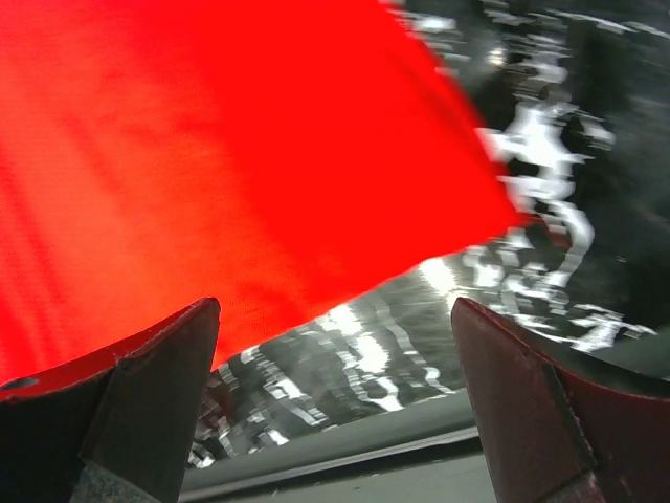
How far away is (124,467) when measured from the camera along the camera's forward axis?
0.09 metres

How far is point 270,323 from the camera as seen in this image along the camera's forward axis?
24.6 centimetres

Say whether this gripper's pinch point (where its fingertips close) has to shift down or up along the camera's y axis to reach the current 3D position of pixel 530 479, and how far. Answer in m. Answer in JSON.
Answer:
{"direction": "down", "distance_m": 0.031}

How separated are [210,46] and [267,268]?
11.2 centimetres

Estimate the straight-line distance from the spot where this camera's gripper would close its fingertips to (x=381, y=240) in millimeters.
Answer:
57

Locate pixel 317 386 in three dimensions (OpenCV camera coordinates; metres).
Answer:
(-0.014, 0.082, 0.257)

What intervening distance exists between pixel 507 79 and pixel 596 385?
115 mm

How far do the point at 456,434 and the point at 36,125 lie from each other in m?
0.31

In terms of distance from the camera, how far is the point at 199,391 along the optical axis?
13.0cm

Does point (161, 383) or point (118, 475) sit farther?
point (161, 383)

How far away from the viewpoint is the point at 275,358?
26.0 centimetres

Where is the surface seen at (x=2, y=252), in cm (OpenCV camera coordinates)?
(-26.4, -0.3, 31.8)

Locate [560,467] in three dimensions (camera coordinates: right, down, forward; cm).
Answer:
(4.3, 4.1, 7.9)

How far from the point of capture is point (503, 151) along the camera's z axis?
15.8 centimetres

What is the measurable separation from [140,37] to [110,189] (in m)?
0.09

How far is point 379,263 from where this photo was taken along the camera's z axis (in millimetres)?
201

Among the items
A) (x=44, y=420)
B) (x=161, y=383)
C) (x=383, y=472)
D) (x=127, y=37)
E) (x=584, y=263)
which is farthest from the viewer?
(x=383, y=472)

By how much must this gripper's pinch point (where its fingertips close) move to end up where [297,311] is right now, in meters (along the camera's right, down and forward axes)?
(-0.022, 0.012, 0.085)

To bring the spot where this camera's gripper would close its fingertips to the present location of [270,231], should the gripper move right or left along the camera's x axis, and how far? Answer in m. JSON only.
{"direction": "left", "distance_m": 0.034}

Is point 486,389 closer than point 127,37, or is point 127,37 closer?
point 486,389

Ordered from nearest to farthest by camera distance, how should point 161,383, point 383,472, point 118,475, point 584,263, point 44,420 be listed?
point 44,420
point 118,475
point 161,383
point 584,263
point 383,472

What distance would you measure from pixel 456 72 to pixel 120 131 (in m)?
0.18

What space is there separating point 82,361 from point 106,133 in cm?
17.7

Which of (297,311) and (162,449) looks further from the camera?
(297,311)

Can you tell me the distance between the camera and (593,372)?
0.08 metres

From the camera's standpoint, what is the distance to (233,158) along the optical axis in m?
0.20

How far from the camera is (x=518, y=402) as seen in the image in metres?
0.10
